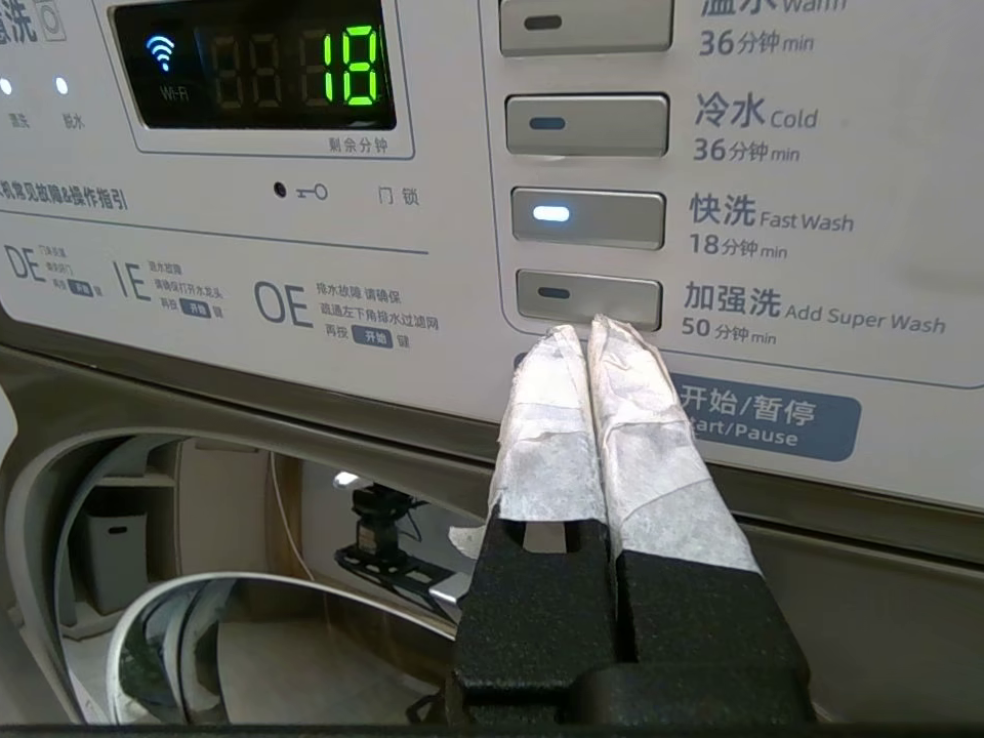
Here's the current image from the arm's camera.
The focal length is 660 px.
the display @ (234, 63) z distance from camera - 14 centimeters
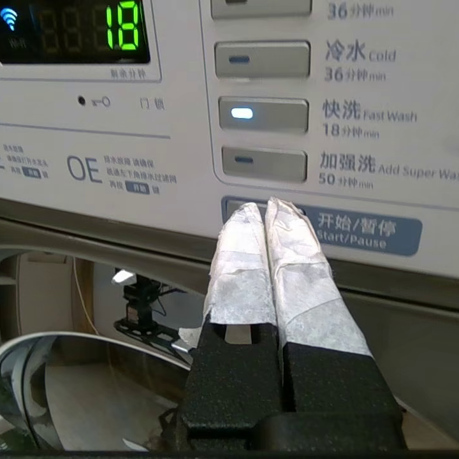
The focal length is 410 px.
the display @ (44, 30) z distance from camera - 15 centimeters
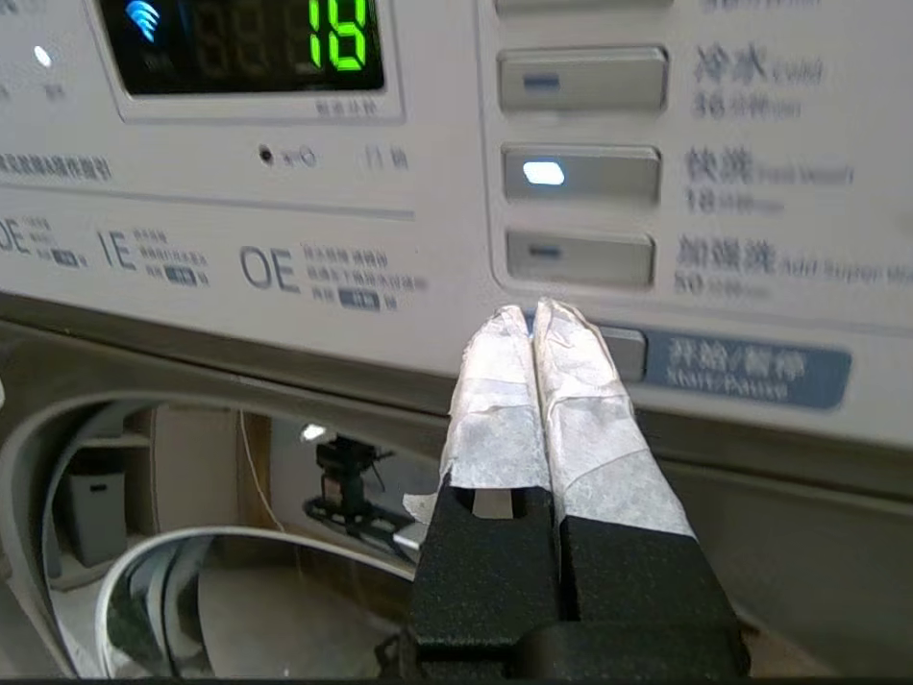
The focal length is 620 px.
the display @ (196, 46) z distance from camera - 14 centimeters
